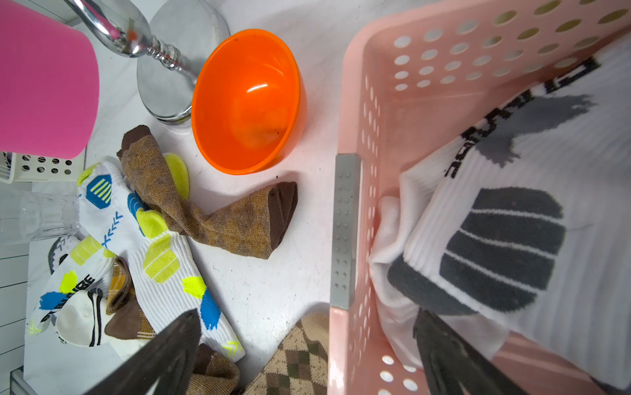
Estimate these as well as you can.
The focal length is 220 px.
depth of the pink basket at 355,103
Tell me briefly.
It's about 12.1 cm away.
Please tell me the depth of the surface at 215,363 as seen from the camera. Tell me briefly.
Around 23.6 cm.
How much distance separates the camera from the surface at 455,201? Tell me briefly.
The surface at 455,201 sits about 13.4 cm away.
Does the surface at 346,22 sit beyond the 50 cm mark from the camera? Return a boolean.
false
